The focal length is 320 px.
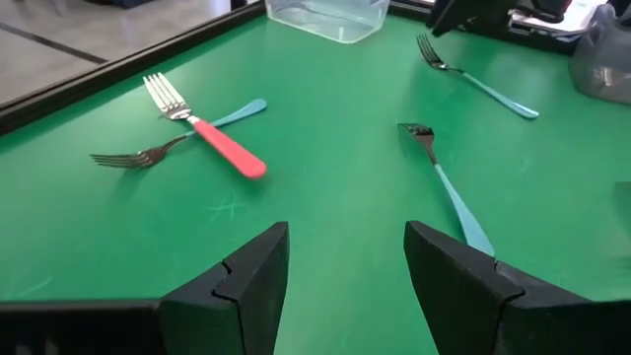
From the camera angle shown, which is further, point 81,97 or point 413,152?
point 81,97

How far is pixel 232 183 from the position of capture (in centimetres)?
27.3

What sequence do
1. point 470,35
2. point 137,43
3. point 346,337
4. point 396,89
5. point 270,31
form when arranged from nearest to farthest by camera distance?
1. point 346,337
2. point 396,89
3. point 270,31
4. point 470,35
5. point 137,43

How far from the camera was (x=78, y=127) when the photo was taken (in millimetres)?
312

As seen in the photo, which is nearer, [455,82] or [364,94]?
[364,94]

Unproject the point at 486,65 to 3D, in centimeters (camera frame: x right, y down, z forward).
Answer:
(25.1, -17.2, 47.4)

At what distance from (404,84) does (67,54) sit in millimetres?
2557

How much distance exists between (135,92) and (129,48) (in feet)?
7.588

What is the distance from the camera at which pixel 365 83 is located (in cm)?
41.2

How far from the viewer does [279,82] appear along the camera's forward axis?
15.66 inches

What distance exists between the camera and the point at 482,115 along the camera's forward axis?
0.375 meters

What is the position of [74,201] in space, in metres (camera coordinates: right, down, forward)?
(-0.192, 0.016, 0.249)

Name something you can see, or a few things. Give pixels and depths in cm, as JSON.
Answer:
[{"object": "red fork", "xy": [229, 148], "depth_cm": 28.0}, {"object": "blue fork", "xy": [449, 192], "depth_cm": 27.5}]

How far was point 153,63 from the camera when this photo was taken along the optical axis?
1.329 feet

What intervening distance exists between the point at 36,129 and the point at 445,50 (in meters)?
0.536

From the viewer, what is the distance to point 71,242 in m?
0.223

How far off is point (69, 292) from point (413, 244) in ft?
0.712

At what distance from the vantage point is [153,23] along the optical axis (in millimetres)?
2543
